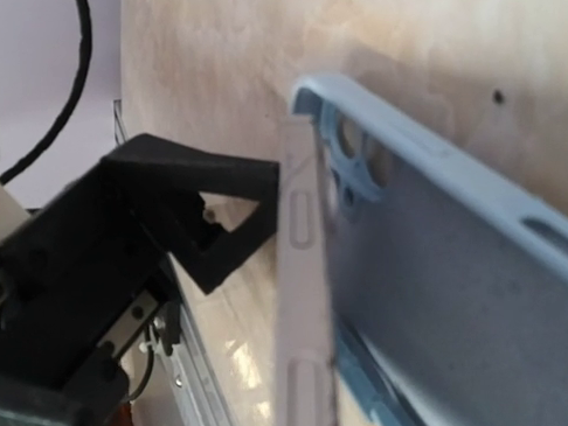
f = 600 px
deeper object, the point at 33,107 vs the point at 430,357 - the point at 33,107
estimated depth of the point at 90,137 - 26.5 inches
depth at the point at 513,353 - 4.1 inches
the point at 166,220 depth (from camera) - 8.7 inches
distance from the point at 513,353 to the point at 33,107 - 24.4 inches
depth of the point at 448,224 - 4.7 inches
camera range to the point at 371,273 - 6.0 inches
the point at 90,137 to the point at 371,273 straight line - 23.1 inches
